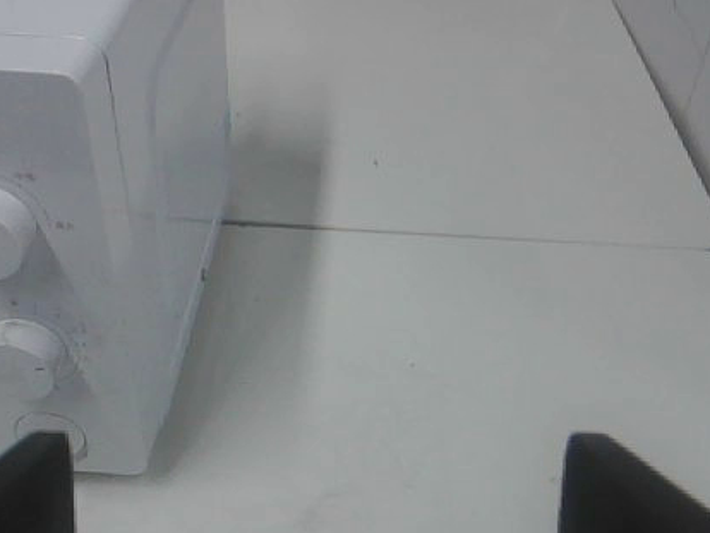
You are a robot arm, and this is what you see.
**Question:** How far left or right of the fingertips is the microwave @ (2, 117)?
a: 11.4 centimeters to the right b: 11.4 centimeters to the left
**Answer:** b

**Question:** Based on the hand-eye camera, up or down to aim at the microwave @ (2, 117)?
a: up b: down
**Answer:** a

